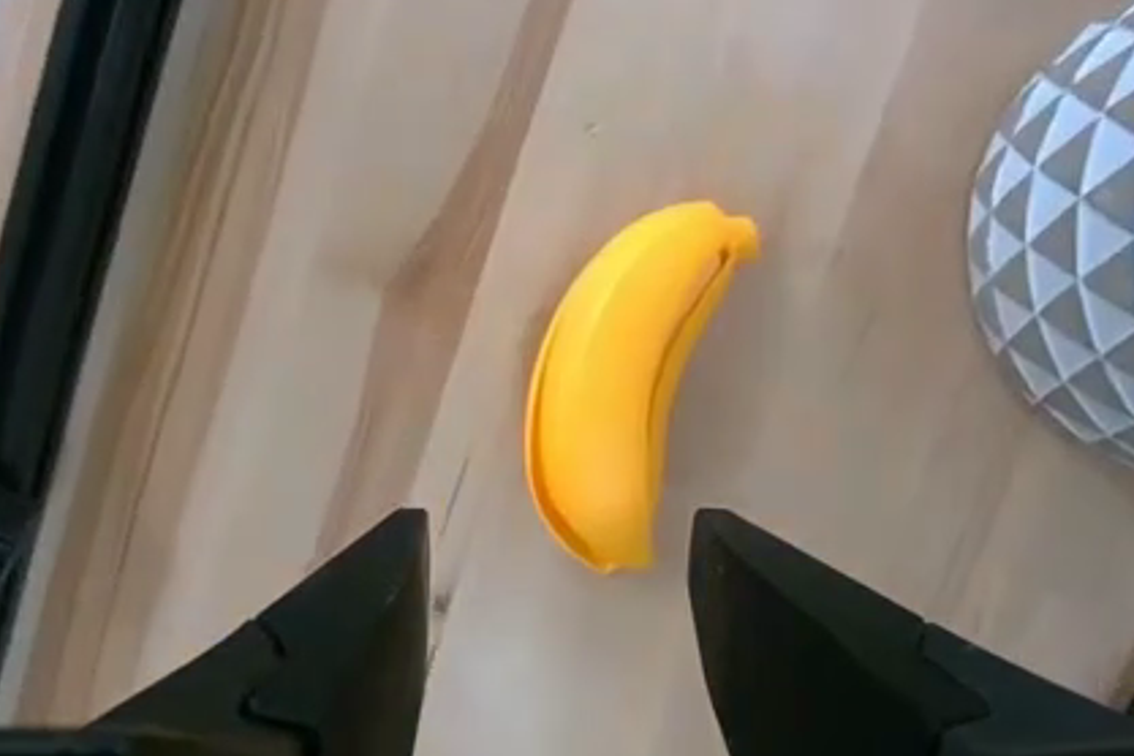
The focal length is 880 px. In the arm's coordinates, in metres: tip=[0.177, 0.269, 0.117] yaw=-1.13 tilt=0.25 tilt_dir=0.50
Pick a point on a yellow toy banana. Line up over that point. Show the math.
Yellow toy banana: at (624, 392)
Where the gripper would land: (546, 438)
Gap right in the image ≈ 0.019 m
Gap up in the image ≈ 0.011 m
Image right, in the arm's axes = (cos(yaw), sin(yaw)) = (cos(-1.13), sin(-1.13)) = (0.427, -0.904)
Image up, in the arm's axes = (-sin(yaw), cos(yaw)) = (0.904, 0.427)
Move = gap right × image right + gap up × image up = 0.019 × (0.427, -0.904) + 0.011 × (0.904, 0.427) = (0.018, -0.012) m
New position = tip + move = (0.177, 0.269) + (0.018, -0.012) = (0.195, 0.257) m
Length of the move = √(0.018² + (-0.012)²) = 0.022 m
Lined up before moving (within 0.02 m)? 0.022 ≥ 0.02, so no
